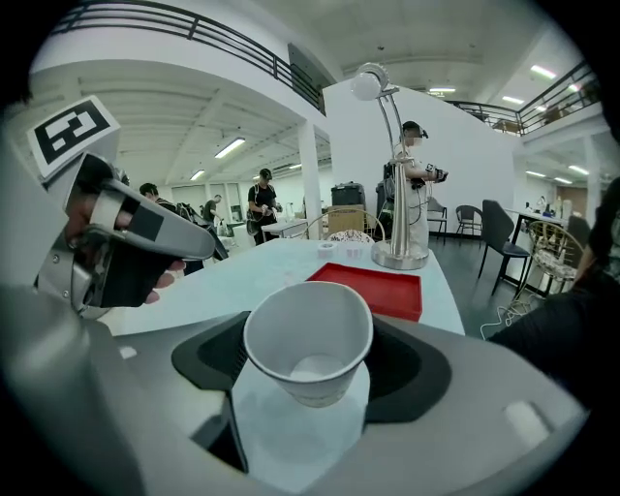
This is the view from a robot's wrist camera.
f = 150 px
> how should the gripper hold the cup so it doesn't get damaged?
squeeze it gently around the sides, since too much force could crush it.
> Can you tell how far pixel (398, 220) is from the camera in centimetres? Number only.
31.7
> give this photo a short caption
gripper holding a cup at a work table
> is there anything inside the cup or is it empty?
it looks empty
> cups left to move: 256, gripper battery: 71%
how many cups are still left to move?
there are 256 cups left to move.
